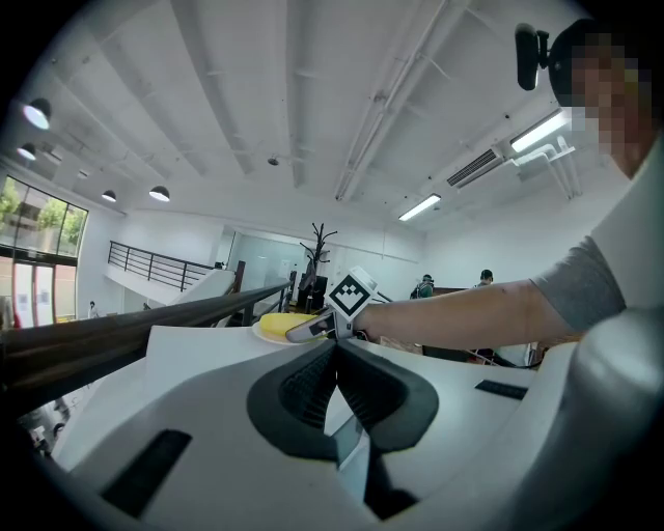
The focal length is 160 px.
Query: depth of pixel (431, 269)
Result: 3.9 meters.
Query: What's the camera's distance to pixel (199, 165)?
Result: 3.1 meters.
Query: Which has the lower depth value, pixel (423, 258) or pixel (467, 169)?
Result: Pixel (467, 169).
